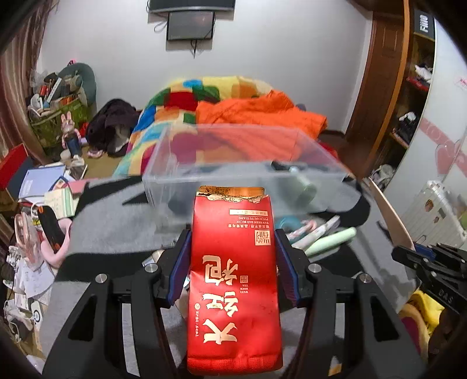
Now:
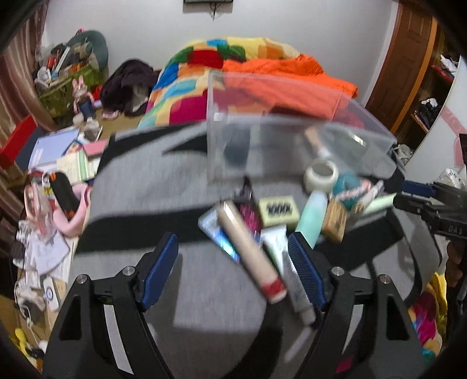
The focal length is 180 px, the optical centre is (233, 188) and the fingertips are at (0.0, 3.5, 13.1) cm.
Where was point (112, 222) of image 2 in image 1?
[82, 259]
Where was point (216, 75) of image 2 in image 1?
[169, 128]
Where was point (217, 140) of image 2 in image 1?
[156, 197]
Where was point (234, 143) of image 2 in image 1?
[177, 197]
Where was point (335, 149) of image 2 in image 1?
[283, 193]
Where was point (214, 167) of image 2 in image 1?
[159, 218]
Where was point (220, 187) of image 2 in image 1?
[165, 235]
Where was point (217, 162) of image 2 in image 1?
[161, 215]
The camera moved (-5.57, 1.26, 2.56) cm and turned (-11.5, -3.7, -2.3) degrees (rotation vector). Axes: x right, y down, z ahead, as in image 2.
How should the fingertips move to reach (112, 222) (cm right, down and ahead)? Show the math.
Same point in image 1: (82, 259)
Lens distortion: too large to triangulate
Depth ≈ 13.7 cm
Right of the camera ≈ -11.2 cm
Down from the camera ≈ 3.2 cm
From the fingertips = (right, down, depth) - fingertips = (-11.2, 3.2, 13.7) - (0.0, 3.5, 13.1) = (-11.2, -0.3, 0.6) cm
Between the fingers? no
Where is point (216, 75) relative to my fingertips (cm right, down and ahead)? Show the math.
Same point in image 1: (169, 128)
Lens distortion: too large to triangulate
Depth ≈ 23.2 cm
Right of the camera ≈ -2.7 cm
Down from the camera ≈ -17.2 cm
From the fingertips = (right, down, depth) - fingertips = (-2.7, -17.2, 23.2) - (0.0, 3.5, 13.1) = (-2.7, -20.7, 10.1) cm
Between the fingers? no
